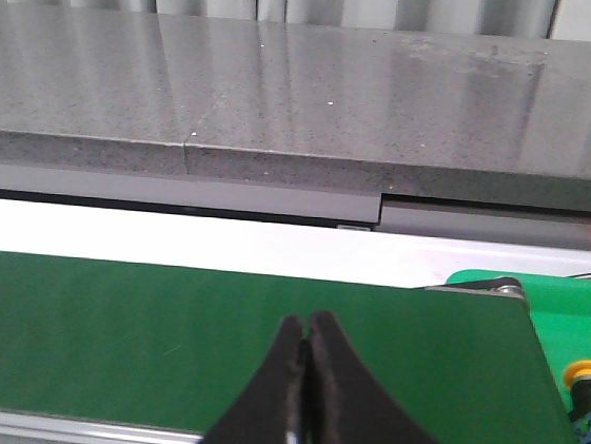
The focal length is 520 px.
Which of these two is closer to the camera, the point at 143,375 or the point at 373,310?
the point at 143,375

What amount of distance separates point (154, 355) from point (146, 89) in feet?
1.49

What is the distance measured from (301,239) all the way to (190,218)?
13.5 cm

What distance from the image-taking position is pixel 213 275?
16.68 inches

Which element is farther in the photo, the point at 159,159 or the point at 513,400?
the point at 159,159

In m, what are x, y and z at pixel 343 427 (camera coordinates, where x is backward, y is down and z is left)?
(-0.071, 0.028, -0.007)

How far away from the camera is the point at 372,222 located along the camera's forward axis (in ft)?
2.00

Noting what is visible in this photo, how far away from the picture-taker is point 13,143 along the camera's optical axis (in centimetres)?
59.3

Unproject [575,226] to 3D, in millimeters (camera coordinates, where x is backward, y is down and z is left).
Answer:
(-578, 5, -312)

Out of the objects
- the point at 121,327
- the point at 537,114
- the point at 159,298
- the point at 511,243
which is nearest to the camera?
the point at 121,327

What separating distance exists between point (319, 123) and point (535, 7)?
67.2cm

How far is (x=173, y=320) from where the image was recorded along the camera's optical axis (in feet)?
1.25

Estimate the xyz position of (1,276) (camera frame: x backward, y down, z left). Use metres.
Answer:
(-0.417, 0.043, 0.231)

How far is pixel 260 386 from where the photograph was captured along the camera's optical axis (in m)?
0.08

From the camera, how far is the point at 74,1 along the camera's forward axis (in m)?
1.12

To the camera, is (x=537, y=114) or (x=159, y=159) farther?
(x=537, y=114)

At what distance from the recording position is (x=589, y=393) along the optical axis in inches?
14.95

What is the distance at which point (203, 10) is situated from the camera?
1111 mm

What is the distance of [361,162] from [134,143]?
0.822ft

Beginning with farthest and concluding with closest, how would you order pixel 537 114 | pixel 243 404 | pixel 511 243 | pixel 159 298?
pixel 537 114 > pixel 511 243 > pixel 159 298 > pixel 243 404

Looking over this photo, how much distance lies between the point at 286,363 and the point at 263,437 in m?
0.02

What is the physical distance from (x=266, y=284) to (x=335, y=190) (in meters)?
0.20

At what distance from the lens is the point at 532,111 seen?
0.69 m
